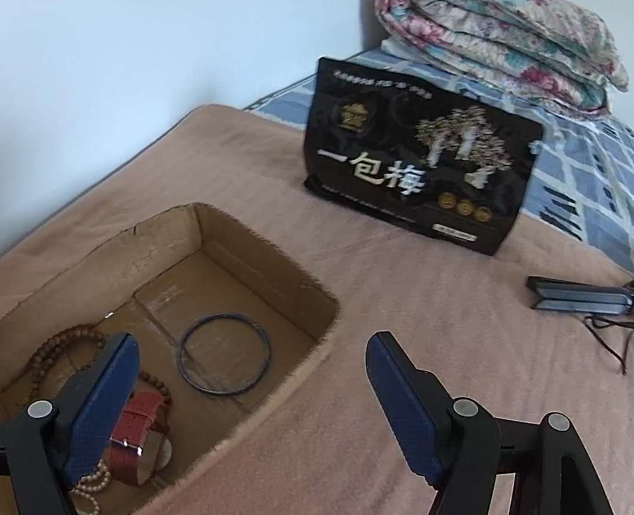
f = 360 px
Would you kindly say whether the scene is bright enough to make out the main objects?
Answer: Yes, the lighting is bright enough to make out the main objects.
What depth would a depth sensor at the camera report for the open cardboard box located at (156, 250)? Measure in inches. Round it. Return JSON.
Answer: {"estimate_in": 11}
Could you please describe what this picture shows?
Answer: A gripper is held over a pinkish-brown cloth surface with an open cardboard box holding a watch, beads and a ring-shaped band, while a printed packet stands behind it near some folded floral fabric.
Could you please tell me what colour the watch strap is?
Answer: The watch strap is red.
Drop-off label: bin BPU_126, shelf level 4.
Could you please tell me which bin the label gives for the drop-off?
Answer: Bin BPU_126
